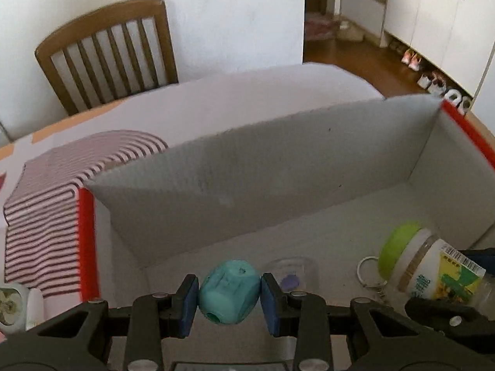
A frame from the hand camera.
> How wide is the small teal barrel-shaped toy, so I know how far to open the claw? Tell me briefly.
Something like 2.9 centimeters.
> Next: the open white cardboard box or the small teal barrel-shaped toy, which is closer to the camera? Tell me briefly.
The small teal barrel-shaped toy is nearer the lens.
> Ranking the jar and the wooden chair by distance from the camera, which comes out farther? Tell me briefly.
The wooden chair, it's more distant.
